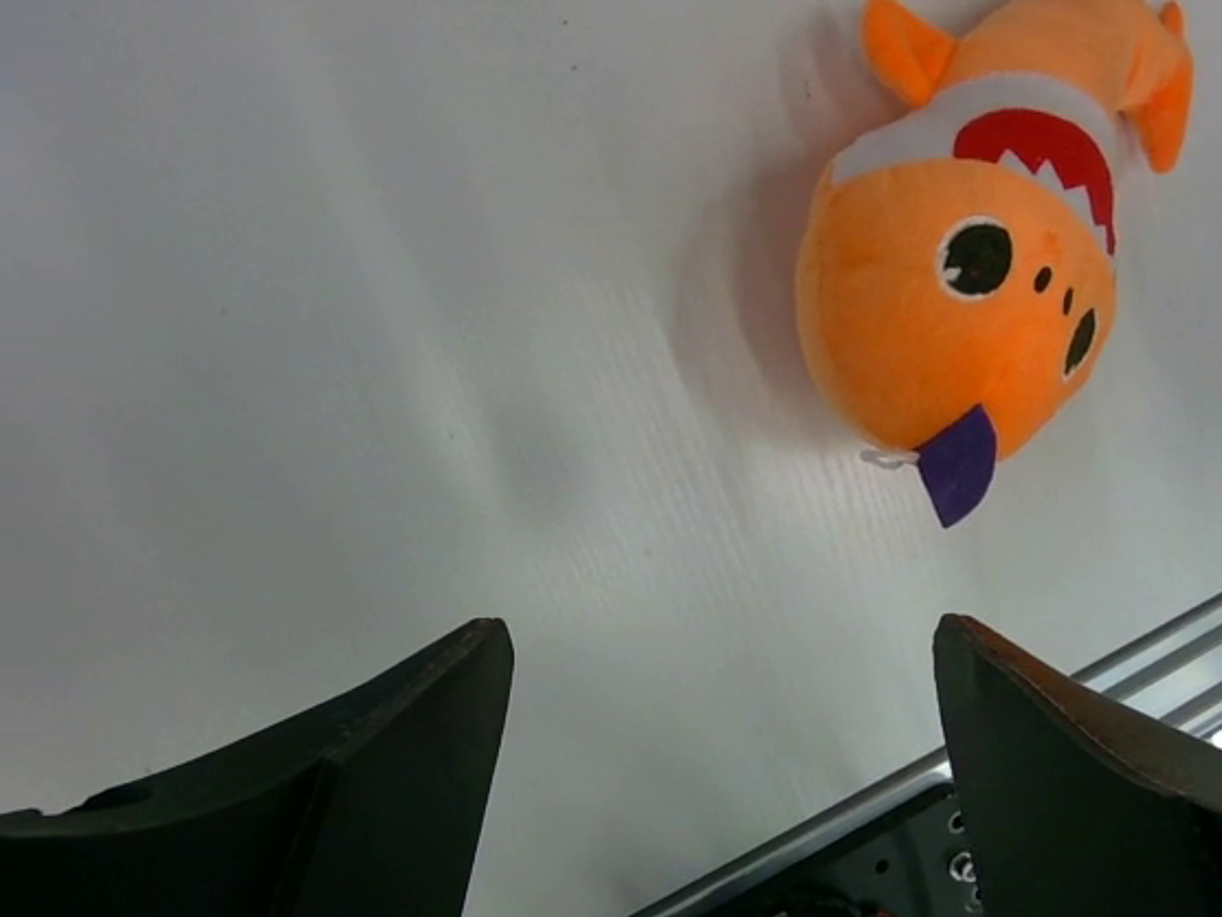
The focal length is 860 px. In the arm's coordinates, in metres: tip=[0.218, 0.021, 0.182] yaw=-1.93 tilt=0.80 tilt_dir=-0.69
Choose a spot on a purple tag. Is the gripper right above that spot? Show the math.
Purple tag: pixel (959, 456)
Going straight down, the gripper lands at: (577, 529)
Gap right in the picture ≈ 0.105 m
Gap up in the picture ≈ 0.027 m
Picture right, in the arm's axes = (cos(yaw), sin(yaw)) = (cos(-1.93), sin(-1.93)) = (-0.352, -0.936)
Picture up, in the arm's axes = (-sin(yaw), cos(yaw)) = (0.936, -0.352)
Move = gap right · picture right + gap up · picture up = 0.105 · (-0.352, -0.936) + 0.027 · (0.936, -0.352) = (-0.012, -0.108) m
Goal = tip + move = (0.218, 0.021) + (-0.012, -0.108) = (0.206, -0.087) m
Distance to move = √((-0.012)² + (-0.108)²) = 0.109 m
Lined up (within 0.02 m)? 0.109 ≥ 0.02, so no
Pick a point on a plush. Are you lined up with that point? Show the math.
Plush: pixel (954, 275)
Going straight down, the gripper lands at: (577, 529)
Gap right in the picture ≈ 0.096 m
Gap up in the picture ≈ 0.079 m
Picture right, in the arm's axes = (cos(yaw), sin(yaw)) = (cos(-1.93), sin(-1.93)) = (-0.352, -0.936)
Picture up, in the arm's axes = (-sin(yaw), cos(yaw)) = (0.936, -0.352)
Move = gap right · picture right + gap up · picture up = 0.096 · (-0.352, -0.936) + 0.079 · (0.936, -0.352) = (0.040, -0.118) m
Goal = tip + move = (0.218, 0.021) + (0.040, -0.118) = (0.258, -0.097) m
Distance to move = √(0.040² + (-0.118)²) = 0.125 m
Lined up (within 0.02 m)? 0.125 ≥ 0.02, so no
